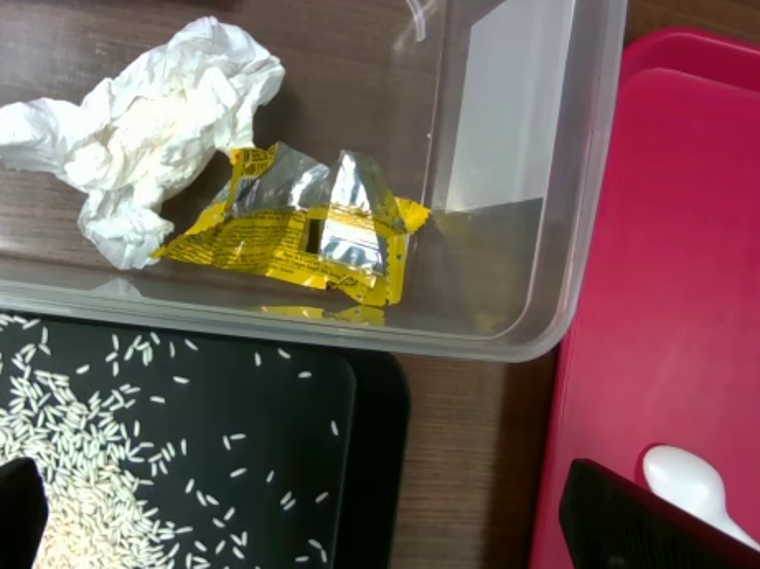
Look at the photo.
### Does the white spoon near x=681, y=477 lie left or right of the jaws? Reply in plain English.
With respect to the fingers, the white spoon near x=681, y=477 is located on the right.

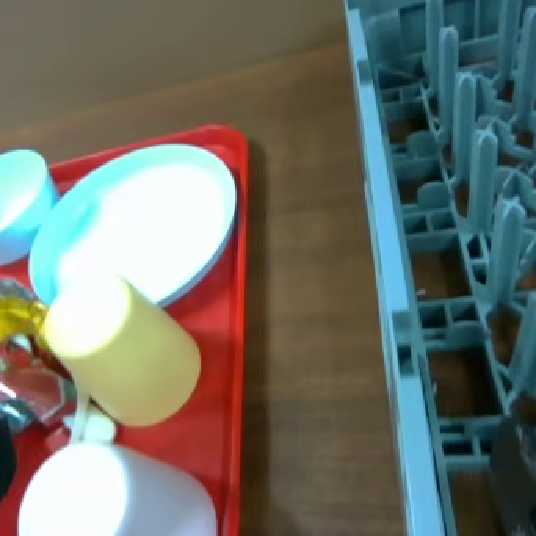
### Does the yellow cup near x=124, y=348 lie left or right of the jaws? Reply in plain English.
With respect to the fingers, the yellow cup near x=124, y=348 is located on the left.

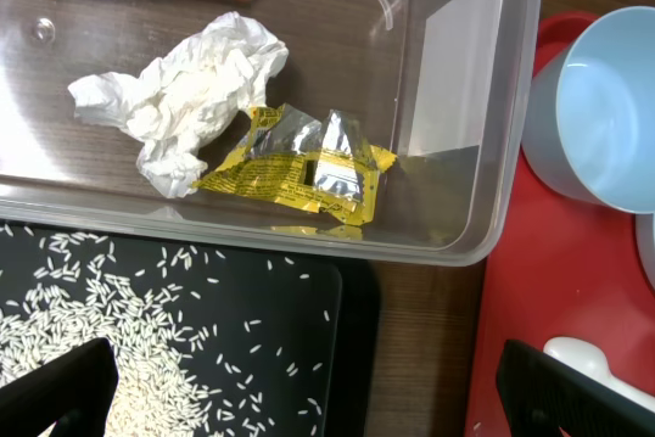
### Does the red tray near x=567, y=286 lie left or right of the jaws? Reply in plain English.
With respect to the fingers, the red tray near x=567, y=286 is located on the right.

